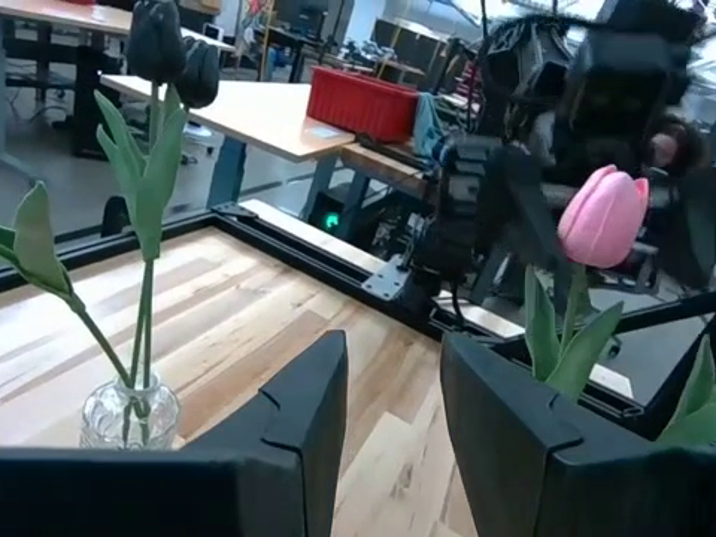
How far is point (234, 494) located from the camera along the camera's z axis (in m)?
0.034

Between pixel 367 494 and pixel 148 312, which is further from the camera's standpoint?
pixel 367 494

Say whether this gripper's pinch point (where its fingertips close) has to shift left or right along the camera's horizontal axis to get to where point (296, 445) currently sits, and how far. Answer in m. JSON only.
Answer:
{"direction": "left", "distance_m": 0.017}

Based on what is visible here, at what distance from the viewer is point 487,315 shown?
0.834 metres

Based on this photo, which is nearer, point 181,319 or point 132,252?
point 181,319

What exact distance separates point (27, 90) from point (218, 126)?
9.395 feet

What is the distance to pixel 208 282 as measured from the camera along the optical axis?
66.1 centimetres

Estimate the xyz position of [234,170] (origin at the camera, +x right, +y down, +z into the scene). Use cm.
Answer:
(-46.1, -36.6, 181.0)

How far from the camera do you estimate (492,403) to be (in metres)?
0.076

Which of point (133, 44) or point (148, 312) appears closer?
point (133, 44)

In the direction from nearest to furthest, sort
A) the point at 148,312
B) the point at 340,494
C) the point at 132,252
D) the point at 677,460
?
the point at 677,460
the point at 148,312
the point at 340,494
the point at 132,252

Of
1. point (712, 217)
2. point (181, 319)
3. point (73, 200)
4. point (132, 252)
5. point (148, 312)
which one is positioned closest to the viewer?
point (712, 217)

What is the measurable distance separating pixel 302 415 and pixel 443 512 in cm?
43.6

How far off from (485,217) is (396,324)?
449 millimetres

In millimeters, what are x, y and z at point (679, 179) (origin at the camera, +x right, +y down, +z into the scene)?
(183, -51, 274)

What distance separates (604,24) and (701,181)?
0.399 ft

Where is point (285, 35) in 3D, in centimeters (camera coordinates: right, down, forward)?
(-73.1, -235.7, 486.7)

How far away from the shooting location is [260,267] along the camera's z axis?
29.23 inches

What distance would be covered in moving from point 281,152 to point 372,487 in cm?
120.1

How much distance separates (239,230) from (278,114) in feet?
4.152

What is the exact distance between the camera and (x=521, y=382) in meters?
0.079

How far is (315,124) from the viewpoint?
1.996 meters

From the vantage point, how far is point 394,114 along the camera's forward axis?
6.603ft

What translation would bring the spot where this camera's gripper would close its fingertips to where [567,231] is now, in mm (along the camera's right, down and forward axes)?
(90, -37, 120)

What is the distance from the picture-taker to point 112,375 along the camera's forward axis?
0.462 m

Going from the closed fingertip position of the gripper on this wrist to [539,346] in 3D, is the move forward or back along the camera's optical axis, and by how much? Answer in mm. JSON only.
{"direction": "forward", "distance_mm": 145}

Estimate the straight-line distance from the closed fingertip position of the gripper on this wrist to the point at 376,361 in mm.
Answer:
522
